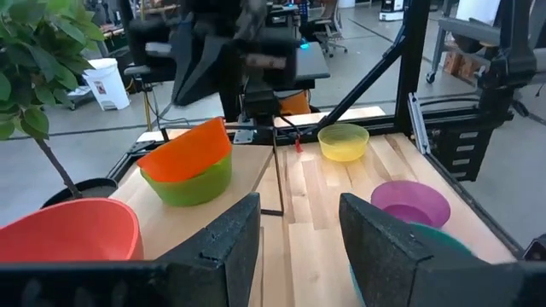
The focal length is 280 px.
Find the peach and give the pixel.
not in this picture
